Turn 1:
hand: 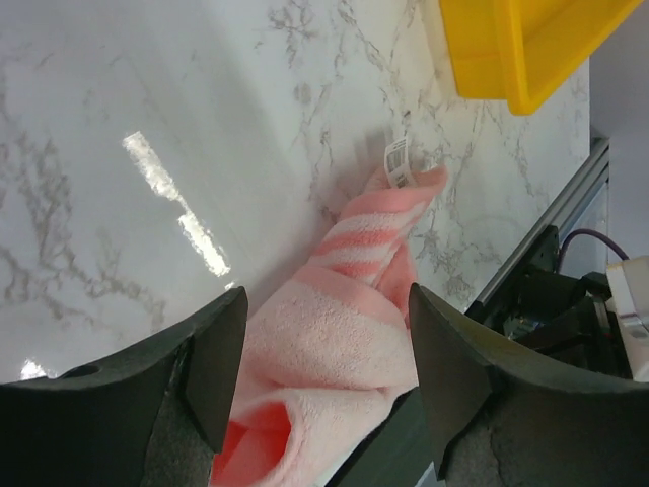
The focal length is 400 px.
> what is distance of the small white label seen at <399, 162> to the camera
Approx. 0.303 m
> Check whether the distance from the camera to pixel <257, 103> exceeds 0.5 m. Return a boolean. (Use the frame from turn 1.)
False
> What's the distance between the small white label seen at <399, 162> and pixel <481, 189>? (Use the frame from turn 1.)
Approx. 0.133 m
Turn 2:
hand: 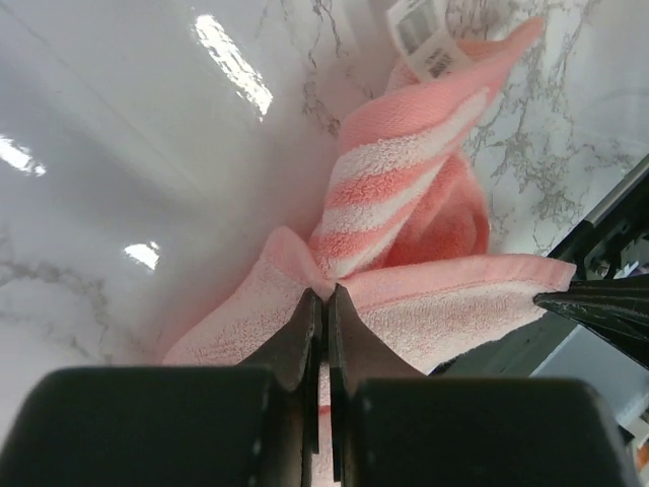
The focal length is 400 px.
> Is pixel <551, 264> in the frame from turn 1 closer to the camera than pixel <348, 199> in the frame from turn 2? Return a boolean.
False
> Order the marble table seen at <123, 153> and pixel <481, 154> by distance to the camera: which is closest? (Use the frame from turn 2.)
The marble table seen at <123, 153>
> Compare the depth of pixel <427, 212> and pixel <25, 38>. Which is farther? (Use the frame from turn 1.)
Pixel <427, 212>
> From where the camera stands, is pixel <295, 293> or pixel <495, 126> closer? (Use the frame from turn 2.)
Pixel <295, 293>
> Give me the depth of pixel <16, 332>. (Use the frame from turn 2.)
Approx. 0.149 m
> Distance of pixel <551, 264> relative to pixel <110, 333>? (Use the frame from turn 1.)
Approx. 0.522 m
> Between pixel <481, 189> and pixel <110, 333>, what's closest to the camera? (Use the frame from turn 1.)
Pixel <110, 333>
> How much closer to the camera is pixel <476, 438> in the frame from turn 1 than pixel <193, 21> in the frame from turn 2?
0.053 m
